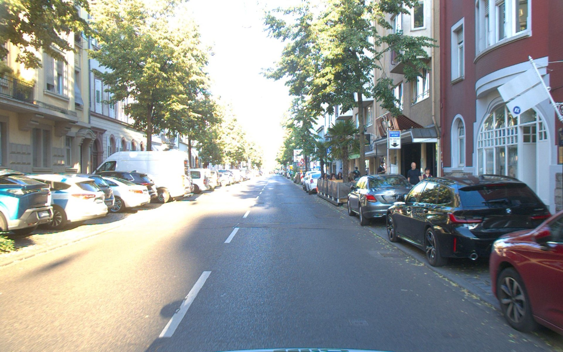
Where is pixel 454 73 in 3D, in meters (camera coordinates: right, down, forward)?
(7.15, -4.02, 20.14)

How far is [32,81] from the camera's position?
72.6 feet

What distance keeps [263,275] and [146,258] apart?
107 inches

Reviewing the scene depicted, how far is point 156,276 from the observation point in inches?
285

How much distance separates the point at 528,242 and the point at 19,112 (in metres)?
22.6

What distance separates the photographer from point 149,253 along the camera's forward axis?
9470 millimetres

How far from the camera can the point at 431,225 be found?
7.41m

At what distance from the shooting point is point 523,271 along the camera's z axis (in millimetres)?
4751

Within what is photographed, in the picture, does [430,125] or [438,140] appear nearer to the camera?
[438,140]

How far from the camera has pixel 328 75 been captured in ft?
59.6

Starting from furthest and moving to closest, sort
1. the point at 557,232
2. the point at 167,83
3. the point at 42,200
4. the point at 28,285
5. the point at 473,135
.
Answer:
1. the point at 167,83
2. the point at 473,135
3. the point at 42,200
4. the point at 28,285
5. the point at 557,232

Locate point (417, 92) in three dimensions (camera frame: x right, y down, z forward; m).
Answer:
(7.10, -4.15, 25.50)

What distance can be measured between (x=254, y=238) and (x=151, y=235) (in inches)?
115

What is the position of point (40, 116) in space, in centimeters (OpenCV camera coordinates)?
(-1184, -259, 2278)

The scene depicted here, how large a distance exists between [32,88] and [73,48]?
11868mm

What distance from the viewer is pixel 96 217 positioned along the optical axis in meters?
13.7

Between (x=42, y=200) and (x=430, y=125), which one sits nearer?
(x=42, y=200)

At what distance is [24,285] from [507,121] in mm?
14406

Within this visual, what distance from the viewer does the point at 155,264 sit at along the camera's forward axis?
26.8ft

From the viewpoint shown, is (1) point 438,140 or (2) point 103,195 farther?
(1) point 438,140

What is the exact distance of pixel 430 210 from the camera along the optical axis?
7461 mm

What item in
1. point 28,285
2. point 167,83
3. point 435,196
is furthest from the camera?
point 167,83

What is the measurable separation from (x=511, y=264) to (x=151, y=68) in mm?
21848
